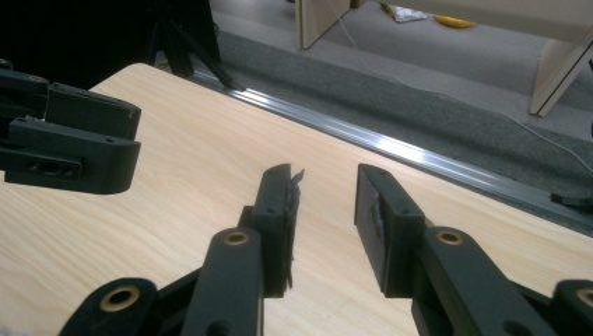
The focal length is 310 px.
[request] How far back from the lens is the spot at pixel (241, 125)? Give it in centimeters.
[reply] 44.0 centimeters.
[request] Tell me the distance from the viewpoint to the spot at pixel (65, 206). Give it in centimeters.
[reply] 36.4 centimeters.
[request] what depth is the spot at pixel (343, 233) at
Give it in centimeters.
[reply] 33.0 centimeters.
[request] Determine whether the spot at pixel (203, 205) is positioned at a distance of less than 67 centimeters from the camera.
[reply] Yes.
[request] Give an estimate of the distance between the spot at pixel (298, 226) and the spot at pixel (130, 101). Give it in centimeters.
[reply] 34.9 centimeters.
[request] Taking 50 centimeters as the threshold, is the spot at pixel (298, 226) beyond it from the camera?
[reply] No.
